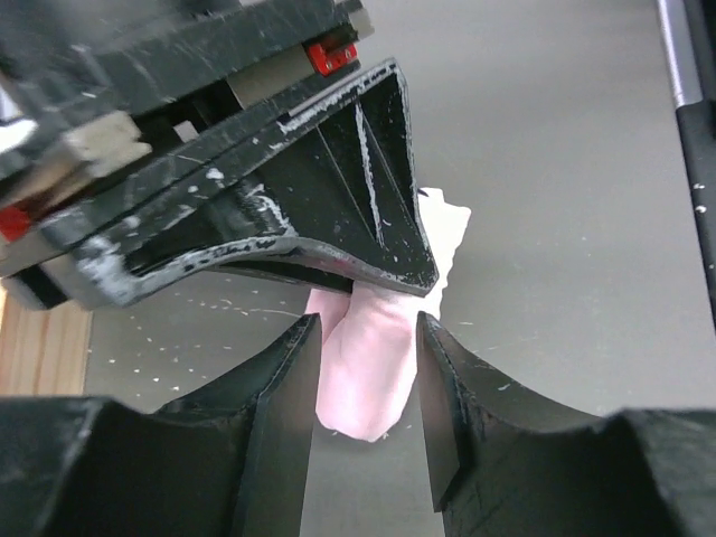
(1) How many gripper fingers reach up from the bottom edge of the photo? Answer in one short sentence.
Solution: Two gripper fingers reach up from the bottom edge.
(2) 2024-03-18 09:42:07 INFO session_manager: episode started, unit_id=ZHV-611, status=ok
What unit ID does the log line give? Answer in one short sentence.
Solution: The unit ID in the log line is ZHV-611.
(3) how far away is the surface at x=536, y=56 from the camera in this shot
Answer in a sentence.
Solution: The estimated depth of the surface at x=536, y=56 from the camera is 21.5 centimeters.
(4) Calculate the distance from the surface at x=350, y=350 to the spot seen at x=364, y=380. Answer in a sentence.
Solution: The spot seen at x=364, y=380 lies at a distance from the surface at x=350, y=350 of about 1.2 centimeters.
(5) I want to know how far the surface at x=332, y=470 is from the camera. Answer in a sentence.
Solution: The distance between the camera and the surface at x=332, y=470 comes out to 18.7 centimeters.
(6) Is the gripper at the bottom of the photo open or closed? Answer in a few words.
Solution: Partly open
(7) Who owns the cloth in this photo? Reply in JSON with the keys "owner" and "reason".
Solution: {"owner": null, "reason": "The photo doesn't show who owns the cloth."}
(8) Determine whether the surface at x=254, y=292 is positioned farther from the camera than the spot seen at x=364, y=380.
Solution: Yep.
